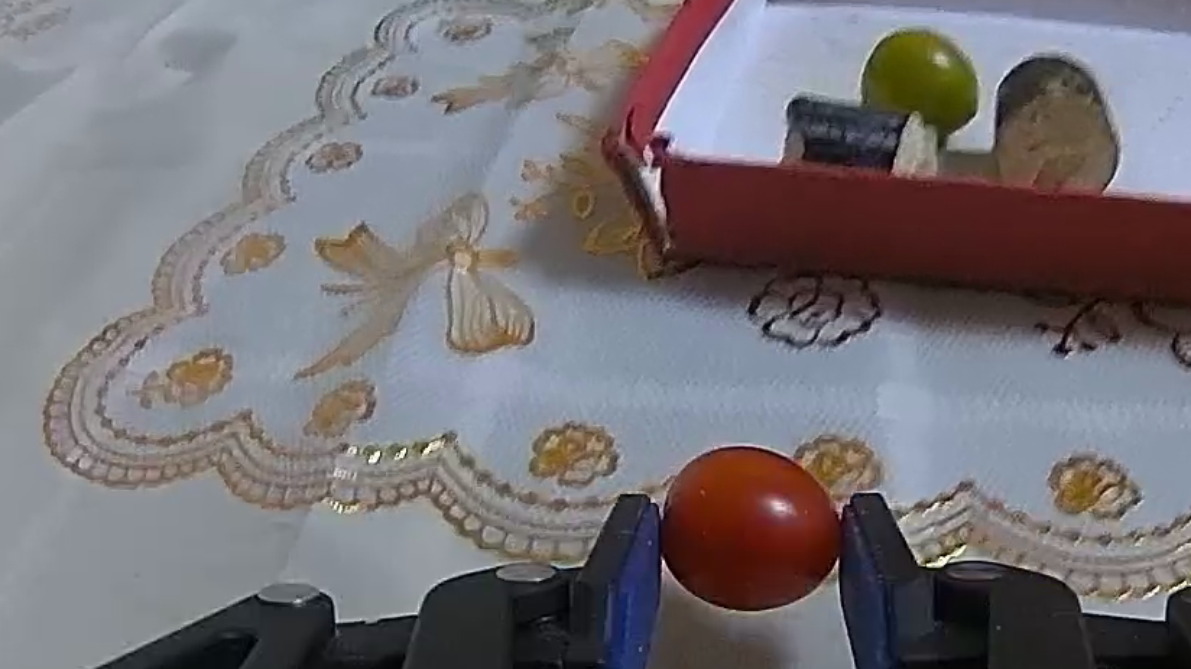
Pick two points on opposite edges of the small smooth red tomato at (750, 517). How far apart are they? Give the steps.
Actual size ≈ 2.4 cm
Endpoints: (750, 445), (750, 613)
Apparent size = 613 - 445 = 168 px
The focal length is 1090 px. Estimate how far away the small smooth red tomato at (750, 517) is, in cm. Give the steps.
Depth = focal length * actual size / apparent size = 1090 * 2.4 / 168 = 15.6 cm
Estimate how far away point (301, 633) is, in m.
0.087
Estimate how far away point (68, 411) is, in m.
0.225
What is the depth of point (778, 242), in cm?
26.3
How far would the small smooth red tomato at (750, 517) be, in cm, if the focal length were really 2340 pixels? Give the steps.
Depth = focal length * actual size / apparent size = 2340 * 2.4 / 168 = 33.4 cm
